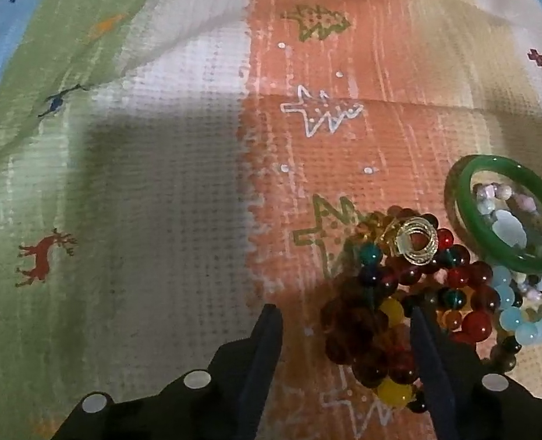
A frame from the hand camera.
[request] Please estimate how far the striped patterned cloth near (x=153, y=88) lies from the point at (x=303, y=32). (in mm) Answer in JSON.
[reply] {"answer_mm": 90}
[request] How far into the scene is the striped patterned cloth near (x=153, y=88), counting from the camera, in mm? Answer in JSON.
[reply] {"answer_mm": 171}
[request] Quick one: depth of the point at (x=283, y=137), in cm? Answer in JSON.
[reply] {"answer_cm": 17.0}
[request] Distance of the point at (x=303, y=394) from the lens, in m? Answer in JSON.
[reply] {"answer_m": 0.127}
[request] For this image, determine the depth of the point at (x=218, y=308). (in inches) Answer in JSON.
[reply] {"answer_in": 5.5}
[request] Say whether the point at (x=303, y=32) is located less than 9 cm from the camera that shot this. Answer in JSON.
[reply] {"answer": false}
